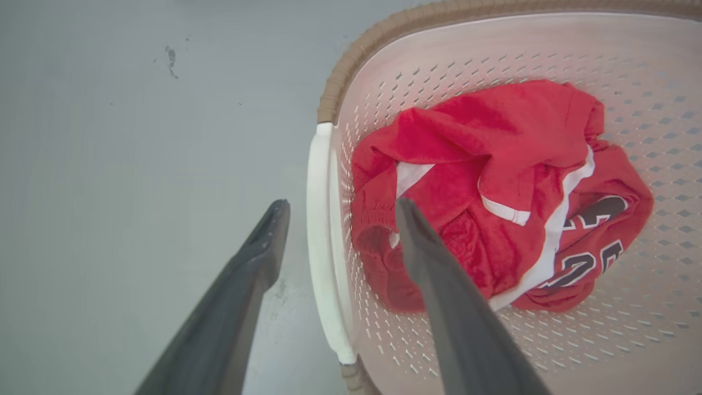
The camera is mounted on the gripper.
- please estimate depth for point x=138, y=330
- 30.2 cm
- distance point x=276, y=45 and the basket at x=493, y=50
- 23.6 cm
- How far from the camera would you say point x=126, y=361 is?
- 30.1 cm
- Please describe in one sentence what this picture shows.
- Two dark gripper fingers are positioned above a light-colored perforated basket holding red fabric with white trim, which rests on a gray surface.
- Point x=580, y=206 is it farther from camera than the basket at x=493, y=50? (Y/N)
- Y
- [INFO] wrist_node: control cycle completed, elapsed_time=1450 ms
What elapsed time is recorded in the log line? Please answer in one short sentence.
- The recorded elapsed time is 1450 ms.
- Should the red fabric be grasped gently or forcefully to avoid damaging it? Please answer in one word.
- Gently
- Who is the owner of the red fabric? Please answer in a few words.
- The photo cannot tell.
